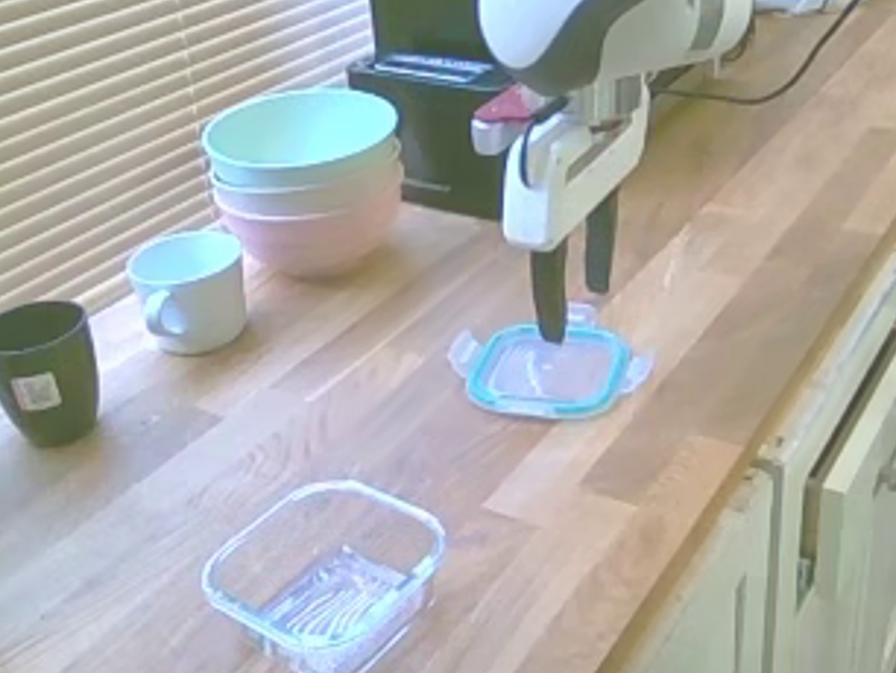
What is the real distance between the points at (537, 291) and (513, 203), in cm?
9.9
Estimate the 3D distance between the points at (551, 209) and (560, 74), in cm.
14.3
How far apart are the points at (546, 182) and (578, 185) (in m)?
0.057
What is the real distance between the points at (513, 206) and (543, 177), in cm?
3.1
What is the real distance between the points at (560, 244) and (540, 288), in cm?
4.2
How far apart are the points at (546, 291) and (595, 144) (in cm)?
11.3
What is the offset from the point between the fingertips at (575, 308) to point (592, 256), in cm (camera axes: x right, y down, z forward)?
1.5, -4.2, 2.1
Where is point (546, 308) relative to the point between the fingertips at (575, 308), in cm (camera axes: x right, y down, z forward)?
-2.5, -0.3, -5.2
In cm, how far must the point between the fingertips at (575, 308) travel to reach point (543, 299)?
6.3
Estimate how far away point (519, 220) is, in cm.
77.7
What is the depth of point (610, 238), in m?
0.922
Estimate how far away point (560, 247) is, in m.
0.825
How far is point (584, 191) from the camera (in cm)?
82.7
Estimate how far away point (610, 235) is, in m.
0.921
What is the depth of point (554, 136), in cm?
77.8
